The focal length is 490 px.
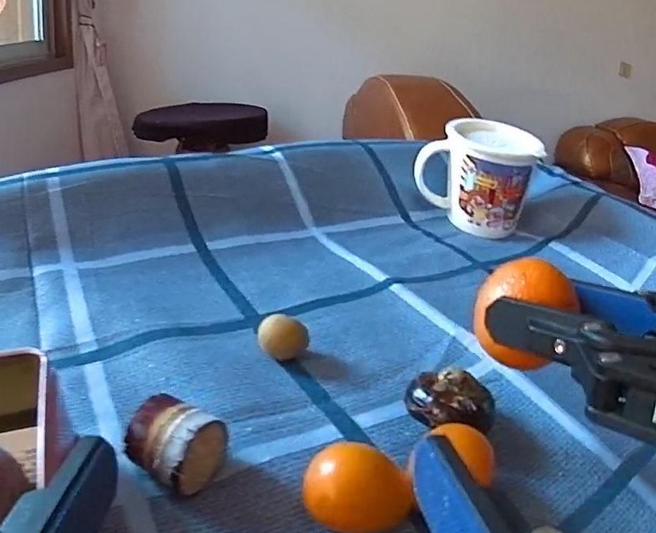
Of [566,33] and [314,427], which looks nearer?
[314,427]

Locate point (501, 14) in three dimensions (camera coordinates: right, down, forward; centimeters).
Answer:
(94.6, -132.9, 221.1)

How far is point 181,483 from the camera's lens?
0.547 ft

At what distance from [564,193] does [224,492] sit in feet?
1.545

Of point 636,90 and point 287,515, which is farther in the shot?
point 636,90

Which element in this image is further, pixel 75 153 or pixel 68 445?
pixel 75 153

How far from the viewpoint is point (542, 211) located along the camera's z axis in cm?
49.2

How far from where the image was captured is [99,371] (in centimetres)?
23.9

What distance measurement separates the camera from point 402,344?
11.41 inches

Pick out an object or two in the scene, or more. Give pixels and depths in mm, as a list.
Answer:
- mug (485, 185): 438 mm
- worktop (198, 264): 356 mm

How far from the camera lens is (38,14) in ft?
5.673

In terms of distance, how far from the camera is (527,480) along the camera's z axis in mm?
198

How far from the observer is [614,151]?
2.172 metres

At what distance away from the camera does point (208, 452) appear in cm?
18.0

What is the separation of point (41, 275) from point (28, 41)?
2.024 m

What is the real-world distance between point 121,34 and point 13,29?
2.097ft

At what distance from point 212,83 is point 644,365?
2546 mm

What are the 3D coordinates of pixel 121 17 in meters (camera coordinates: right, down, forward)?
(-1.027, -1.340, 2.158)
